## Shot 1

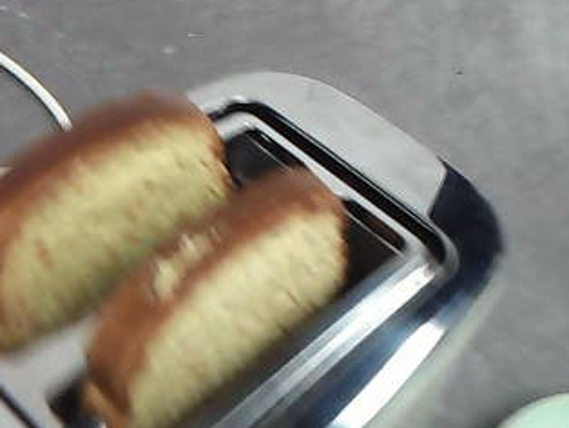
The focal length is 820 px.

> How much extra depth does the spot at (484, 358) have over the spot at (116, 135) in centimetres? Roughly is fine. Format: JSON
{"answer_cm": 25}
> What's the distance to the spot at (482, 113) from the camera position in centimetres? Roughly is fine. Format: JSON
{"answer_cm": 70}
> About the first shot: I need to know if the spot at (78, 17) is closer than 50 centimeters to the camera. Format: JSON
{"answer": false}
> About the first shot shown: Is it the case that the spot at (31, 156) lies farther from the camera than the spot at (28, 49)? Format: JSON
{"answer": false}
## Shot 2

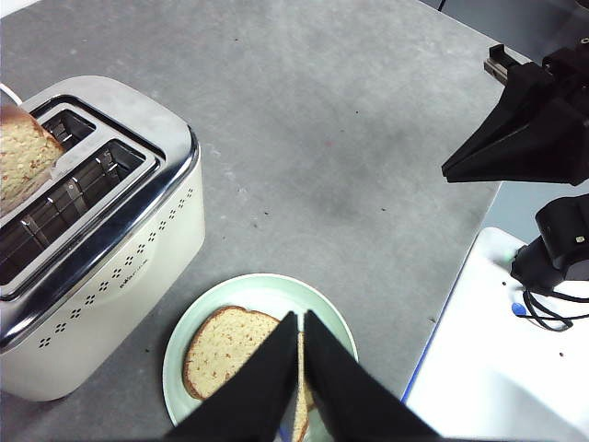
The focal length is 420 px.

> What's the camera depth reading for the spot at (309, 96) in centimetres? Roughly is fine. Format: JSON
{"answer_cm": 69}
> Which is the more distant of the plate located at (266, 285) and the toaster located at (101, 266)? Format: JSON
{"answer": "plate"}
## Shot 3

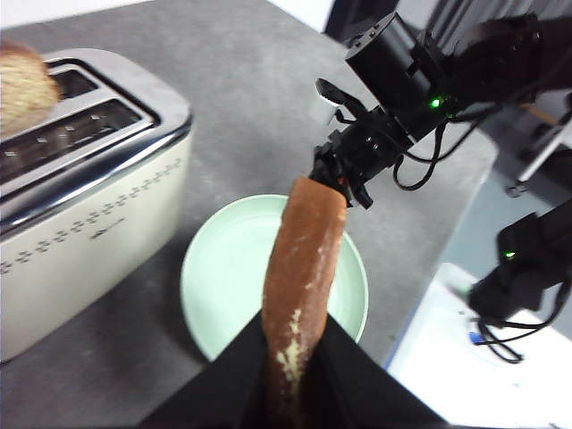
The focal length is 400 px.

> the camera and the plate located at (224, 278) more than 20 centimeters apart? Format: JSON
{"answer": true}
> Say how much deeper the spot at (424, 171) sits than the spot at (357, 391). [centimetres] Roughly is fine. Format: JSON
{"answer_cm": 70}
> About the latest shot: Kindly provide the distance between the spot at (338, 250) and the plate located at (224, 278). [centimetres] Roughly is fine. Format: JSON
{"answer_cm": 39}
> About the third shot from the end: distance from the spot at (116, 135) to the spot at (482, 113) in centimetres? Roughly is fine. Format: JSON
{"answer_cm": 49}
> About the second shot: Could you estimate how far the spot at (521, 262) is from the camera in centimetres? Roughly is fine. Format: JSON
{"answer_cm": 56}
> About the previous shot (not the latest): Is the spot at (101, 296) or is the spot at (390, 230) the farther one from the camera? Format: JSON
{"answer": "spot at (390, 230)"}
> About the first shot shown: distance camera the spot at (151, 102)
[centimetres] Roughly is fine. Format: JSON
{"answer_cm": 29}
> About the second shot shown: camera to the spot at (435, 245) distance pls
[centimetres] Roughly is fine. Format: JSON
{"answer_cm": 58}
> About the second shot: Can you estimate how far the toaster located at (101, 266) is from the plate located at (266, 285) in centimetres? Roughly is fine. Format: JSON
{"answer_cm": 22}
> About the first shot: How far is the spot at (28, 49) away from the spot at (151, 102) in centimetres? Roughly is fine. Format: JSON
{"answer_cm": 42}
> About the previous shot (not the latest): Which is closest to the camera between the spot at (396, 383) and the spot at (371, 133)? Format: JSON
{"answer": "spot at (396, 383)"}
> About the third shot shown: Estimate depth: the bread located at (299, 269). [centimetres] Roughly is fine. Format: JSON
{"answer_cm": 9}
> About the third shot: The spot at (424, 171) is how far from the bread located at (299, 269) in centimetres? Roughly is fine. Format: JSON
{"answer_cm": 73}
